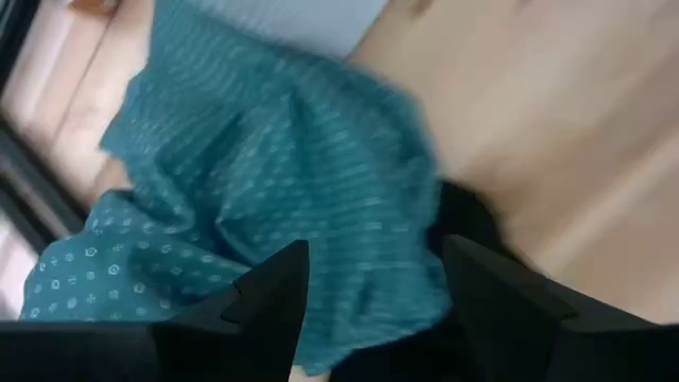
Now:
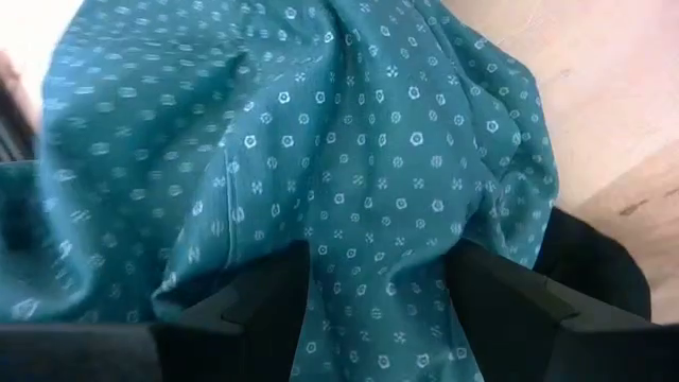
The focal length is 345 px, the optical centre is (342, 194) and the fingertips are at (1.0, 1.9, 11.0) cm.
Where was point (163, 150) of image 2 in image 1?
[209, 170]
